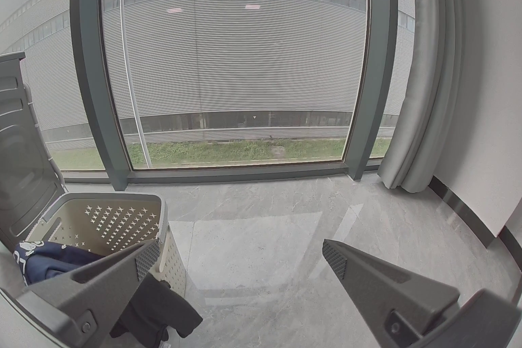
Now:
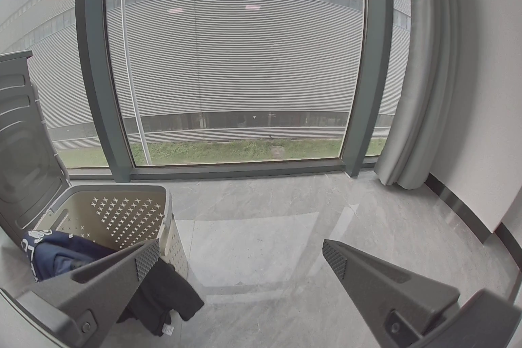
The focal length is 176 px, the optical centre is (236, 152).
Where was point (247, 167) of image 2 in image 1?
[248, 171]
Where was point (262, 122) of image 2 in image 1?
[262, 122]
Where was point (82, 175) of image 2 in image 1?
[78, 178]
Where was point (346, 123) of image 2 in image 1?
[349, 123]
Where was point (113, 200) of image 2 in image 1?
[107, 209]
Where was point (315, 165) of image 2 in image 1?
[317, 168]
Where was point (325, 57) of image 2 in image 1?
[327, 57]
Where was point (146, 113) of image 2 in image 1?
[145, 113]
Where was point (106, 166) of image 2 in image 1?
[102, 169]
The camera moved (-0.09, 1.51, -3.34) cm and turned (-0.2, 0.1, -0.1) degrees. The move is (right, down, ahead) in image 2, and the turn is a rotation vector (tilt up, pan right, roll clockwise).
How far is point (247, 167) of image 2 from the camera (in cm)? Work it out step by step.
Same point in image 1: (248, 171)
Lens distortion: small
Corrected for the turn = (248, 171) rotated by (0.2, -0.1, 0.1) degrees = (248, 170)
Parallax in y = 170 - 167 = 3 px, too small to triangulate
Depth by eye ≈ 109.4 cm
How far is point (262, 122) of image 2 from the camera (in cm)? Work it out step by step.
Same point in image 1: (262, 122)
Lens distortion: small
Corrected for the turn = (262, 122) rotated by (0.2, -0.1, 0.1) degrees = (262, 121)
Parallax in y = 121 - 122 = -1 px, too small to triangulate
Depth by eye ≈ 102.0 cm
